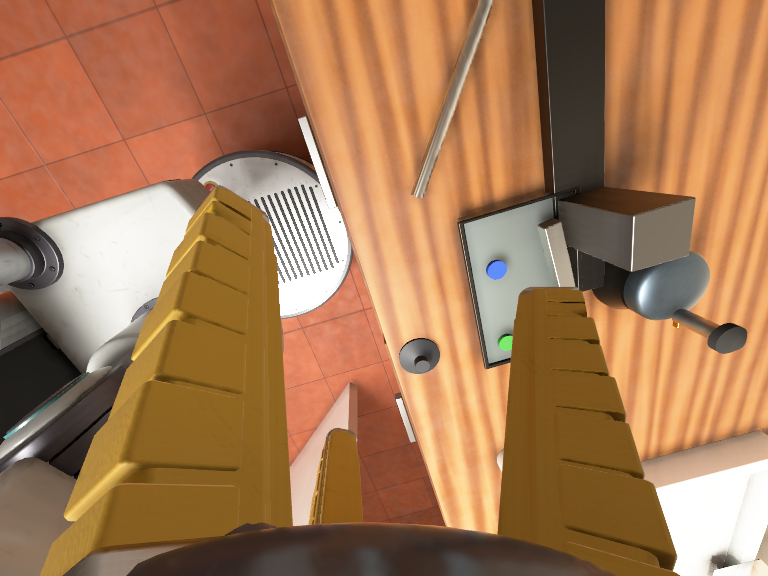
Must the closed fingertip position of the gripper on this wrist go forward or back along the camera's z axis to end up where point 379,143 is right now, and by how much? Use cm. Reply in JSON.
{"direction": "forward", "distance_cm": 20.5}

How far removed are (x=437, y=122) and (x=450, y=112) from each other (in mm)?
16

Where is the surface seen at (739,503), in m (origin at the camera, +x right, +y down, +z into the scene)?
(0.713, 0.432, 0.621)

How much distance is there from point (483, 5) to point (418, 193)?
0.176 m

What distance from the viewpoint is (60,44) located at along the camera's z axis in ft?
3.201

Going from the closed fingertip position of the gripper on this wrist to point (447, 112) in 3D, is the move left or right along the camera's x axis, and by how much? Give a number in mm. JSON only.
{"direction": "right", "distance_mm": 69}

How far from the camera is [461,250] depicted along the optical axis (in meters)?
0.395

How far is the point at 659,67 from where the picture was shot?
1.093 ft

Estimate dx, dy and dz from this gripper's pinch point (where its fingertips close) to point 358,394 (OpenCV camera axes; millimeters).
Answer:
(-129, 532, 1468)

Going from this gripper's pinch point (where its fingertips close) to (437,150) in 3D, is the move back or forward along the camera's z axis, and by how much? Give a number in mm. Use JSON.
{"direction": "forward", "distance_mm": 199}

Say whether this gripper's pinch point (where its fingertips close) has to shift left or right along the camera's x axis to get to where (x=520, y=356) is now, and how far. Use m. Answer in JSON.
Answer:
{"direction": "right", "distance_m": 0.043}

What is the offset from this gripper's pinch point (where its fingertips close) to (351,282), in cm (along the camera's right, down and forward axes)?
(-14.0, -4.3, 122.7)

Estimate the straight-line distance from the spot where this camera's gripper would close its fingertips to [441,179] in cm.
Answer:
27.6

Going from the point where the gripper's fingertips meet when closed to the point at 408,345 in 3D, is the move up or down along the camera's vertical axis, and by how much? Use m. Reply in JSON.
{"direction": "down", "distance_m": 0.062}

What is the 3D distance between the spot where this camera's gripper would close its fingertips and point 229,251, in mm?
72

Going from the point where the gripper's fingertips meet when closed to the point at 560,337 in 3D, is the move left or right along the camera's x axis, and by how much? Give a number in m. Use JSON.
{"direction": "right", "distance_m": 0.056}

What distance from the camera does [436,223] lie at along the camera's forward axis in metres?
0.379

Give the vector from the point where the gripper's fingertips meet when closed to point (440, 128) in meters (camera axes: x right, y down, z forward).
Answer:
(0.062, -0.186, 0.190)

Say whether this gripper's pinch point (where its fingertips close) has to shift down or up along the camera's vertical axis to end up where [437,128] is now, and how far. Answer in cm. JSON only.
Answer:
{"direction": "up", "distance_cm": 18.7}
